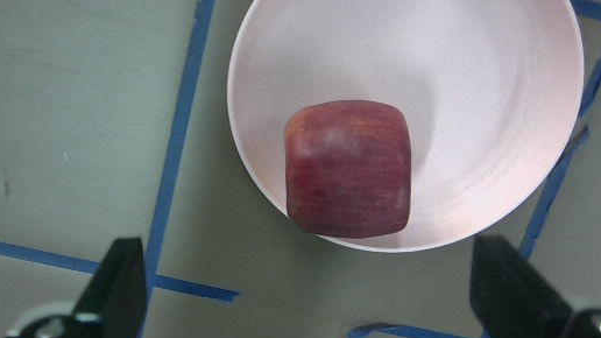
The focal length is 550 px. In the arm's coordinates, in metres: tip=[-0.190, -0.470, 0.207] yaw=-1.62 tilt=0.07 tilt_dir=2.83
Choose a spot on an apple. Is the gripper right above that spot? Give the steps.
Apple: at (346, 145)
Spot straight below the gripper: (298, 127)
Error right in the picture ≈ 0.023 m
Error up in the picture ≈ -0.005 m
Picture right, in the arm's axes = (cos(yaw), sin(yaw)) = (cos(-1.62), sin(-1.62)) = (-0.049, -0.999)
Picture up, in the arm's axes = (-sin(yaw), cos(yaw)) = (0.999, -0.049)
Move = error right × picture right + error up × picture up = 0.023 × (-0.049, -0.999) + (-0.005) × (0.999, -0.049) = (-0.006, -0.023) m
Target = tip + move = (-0.190, -0.470) + (-0.006, -0.023) = (-0.196, -0.493) m
Distance to move = √((-0.006)² + (-0.023)²) = 0.024 m
Lined up (within 0.02 m)? 0.024 ≥ 0.02, so no
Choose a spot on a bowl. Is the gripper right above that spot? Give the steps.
Bowl: at (418, 9)
Spot straight below the gripper: (298, 127)
Error right in the picture ≈ 0.070 m
Error up in the picture ≈ 0.055 m
Picture right, in the arm's axes = (cos(yaw), sin(yaw)) = (cos(-1.62), sin(-1.62)) = (-0.049, -0.999)
Picture up, in the arm's axes = (-sin(yaw), cos(yaw)) = (0.999, -0.049)
Move = error right × picture right + error up × picture up = 0.070 × (-0.049, -0.999) + 0.055 × (0.999, -0.049) = (0.052, -0.073) m
Target = tip + move = (-0.190, -0.470) + (0.052, -0.073) = (-0.138, -0.543) m
Distance to move = √(0.052² + (-0.073)²) = 0.090 m
Lined up (within 0.02 m)? 0.090 ≥ 0.02, so no
